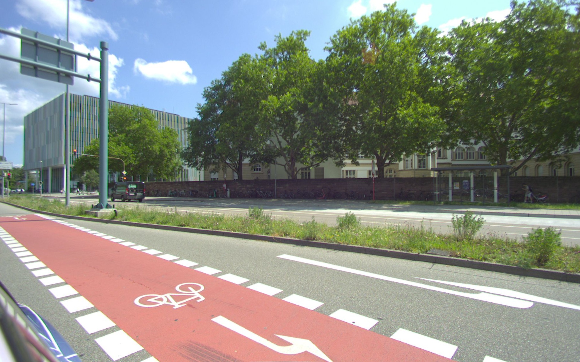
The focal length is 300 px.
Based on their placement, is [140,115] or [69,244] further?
[140,115]

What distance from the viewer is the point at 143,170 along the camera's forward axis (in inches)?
2281

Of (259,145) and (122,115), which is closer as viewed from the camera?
(259,145)

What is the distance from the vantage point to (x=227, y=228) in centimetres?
878

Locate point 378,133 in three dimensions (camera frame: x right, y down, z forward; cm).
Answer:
(811, -392, 2622)

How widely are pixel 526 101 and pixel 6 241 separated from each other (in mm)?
29223

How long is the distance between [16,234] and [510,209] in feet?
74.4

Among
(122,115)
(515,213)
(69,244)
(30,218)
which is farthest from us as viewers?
(122,115)

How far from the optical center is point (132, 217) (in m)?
11.4

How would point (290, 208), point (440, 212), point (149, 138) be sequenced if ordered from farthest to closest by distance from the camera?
point (149, 138), point (290, 208), point (440, 212)

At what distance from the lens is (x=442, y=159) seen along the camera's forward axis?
191ft

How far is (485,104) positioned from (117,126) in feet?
173

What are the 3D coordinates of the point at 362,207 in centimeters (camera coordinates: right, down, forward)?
(548, 188, 2135)

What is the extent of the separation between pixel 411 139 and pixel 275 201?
13959mm

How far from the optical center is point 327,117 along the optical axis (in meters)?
25.5

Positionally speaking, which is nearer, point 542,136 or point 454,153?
point 542,136

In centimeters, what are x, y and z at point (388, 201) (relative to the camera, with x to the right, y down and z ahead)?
(911, 187, 2653)

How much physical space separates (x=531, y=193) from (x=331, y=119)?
17643 millimetres

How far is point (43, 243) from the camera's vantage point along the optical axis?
7631mm

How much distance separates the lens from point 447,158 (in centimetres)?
5804

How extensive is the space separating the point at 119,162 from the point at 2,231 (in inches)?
1666

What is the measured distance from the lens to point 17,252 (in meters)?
6.72

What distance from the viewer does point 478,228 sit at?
639 centimetres
